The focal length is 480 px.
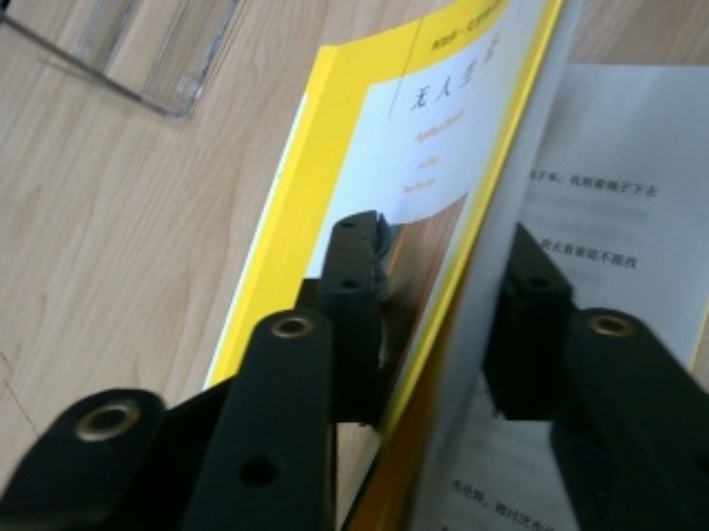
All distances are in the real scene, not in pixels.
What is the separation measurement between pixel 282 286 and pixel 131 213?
11.7 cm

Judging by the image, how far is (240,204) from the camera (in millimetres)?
214

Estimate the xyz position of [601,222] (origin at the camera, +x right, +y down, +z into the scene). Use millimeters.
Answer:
(71, -12, 133)

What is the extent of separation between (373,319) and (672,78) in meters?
0.118

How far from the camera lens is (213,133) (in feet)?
0.770

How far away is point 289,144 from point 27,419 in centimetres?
20.6

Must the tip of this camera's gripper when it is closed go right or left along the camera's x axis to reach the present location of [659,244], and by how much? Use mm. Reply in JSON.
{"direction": "right", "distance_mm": 64}

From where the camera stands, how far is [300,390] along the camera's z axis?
64mm

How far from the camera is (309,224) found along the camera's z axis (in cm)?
18.6

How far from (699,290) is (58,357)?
11.31 inches

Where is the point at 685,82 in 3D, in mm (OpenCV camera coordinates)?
(94, -52, 128)

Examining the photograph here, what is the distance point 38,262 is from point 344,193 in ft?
0.720

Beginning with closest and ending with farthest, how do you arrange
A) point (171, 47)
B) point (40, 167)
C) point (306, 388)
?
point (306, 388) < point (171, 47) < point (40, 167)

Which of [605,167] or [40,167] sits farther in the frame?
[40,167]

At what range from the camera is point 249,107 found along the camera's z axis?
0.225 m

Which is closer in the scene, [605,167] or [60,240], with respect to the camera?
[605,167]

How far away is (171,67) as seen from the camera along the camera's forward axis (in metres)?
0.264

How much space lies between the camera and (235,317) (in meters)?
0.201

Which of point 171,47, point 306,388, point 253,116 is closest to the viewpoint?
point 306,388

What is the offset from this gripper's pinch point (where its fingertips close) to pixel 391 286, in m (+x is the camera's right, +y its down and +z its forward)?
(-0.011, 0.003, -0.005)

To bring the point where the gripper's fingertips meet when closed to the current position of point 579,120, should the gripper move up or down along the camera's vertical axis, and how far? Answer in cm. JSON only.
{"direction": "up", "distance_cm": 4.7}

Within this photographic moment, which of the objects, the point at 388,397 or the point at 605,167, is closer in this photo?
the point at 388,397

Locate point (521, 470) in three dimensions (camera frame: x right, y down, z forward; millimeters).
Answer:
(47, 58, 131)

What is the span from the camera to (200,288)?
217 mm

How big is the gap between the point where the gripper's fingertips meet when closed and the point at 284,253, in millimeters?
93

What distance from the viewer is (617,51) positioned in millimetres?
140

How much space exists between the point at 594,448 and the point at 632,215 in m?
0.091
